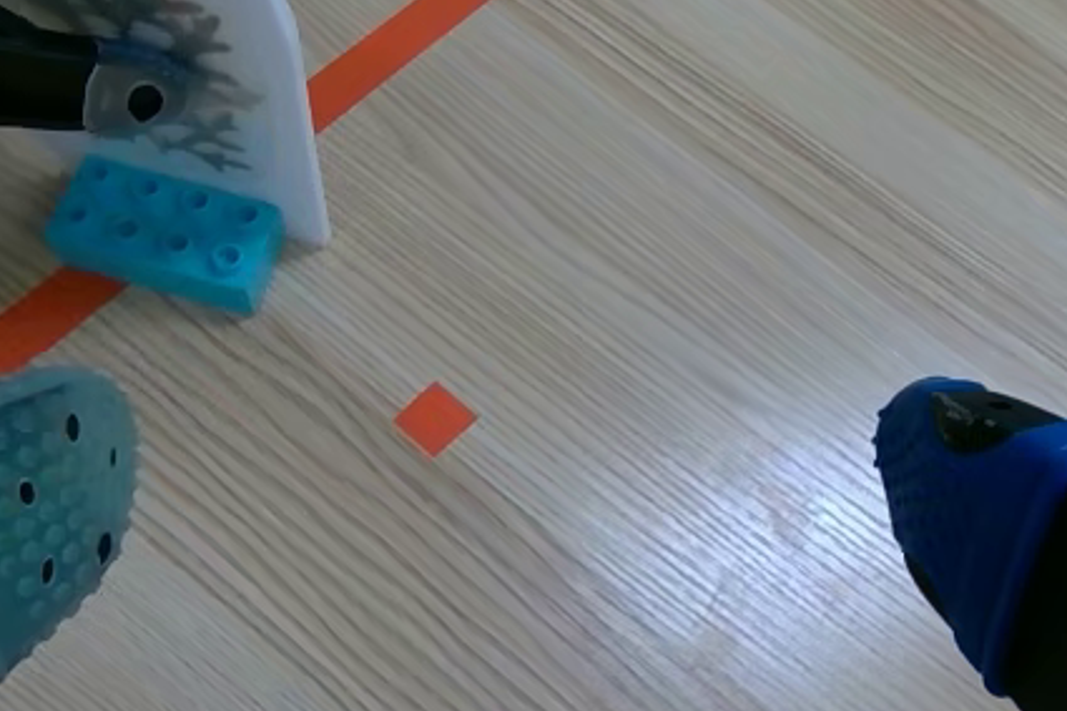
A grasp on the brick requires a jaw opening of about 3.6 centimeters.
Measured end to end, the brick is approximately 6.9 centimeters.
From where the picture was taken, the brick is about 30.7 centimeters away.
